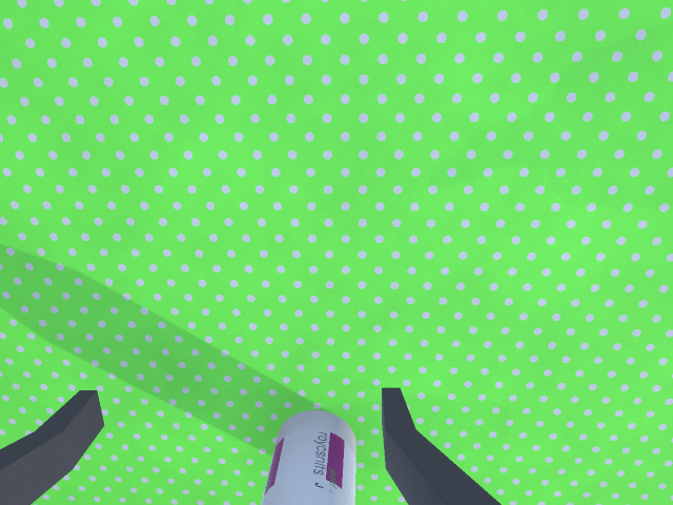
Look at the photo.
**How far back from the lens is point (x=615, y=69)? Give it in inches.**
The depth is 8.2 in.

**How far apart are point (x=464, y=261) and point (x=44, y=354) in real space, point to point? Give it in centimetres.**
Straight line: 22.5 cm.

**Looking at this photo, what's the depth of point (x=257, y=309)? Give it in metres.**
About 0.256 m.

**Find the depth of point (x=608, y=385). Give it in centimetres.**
Estimated at 26.0 cm.

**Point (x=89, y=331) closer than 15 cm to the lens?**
nope

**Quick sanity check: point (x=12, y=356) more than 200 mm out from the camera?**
yep

